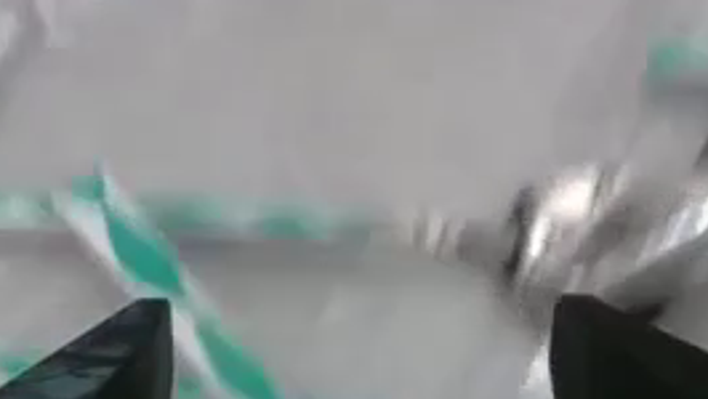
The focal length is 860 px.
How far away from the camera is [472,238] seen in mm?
199

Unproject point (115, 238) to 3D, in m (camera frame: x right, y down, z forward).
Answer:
(-0.052, 0.008, 0.182)

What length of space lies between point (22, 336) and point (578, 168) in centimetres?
13.2

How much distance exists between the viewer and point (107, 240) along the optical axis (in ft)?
0.600

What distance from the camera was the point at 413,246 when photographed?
0.665ft

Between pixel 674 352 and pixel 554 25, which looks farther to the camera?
pixel 554 25

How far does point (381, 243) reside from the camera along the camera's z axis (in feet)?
0.670

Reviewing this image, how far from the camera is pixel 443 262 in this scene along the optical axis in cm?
19.9

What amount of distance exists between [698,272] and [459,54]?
0.091 meters

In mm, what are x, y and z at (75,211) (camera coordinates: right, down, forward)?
(-64, 3, 194)

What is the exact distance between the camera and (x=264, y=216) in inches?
8.11

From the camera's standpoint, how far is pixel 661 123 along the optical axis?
22.2cm

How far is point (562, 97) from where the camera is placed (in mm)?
231

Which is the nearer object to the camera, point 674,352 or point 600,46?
point 674,352

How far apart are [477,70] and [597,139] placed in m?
0.039

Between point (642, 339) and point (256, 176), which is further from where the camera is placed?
point (256, 176)

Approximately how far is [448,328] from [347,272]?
27 mm

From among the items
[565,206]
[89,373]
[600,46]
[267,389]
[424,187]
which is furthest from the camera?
[600,46]

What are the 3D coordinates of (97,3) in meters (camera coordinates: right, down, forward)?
(-0.086, -0.065, 0.280)

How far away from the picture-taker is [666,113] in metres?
0.224

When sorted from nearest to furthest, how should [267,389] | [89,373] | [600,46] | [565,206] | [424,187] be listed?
[89,373]
[267,389]
[565,206]
[424,187]
[600,46]
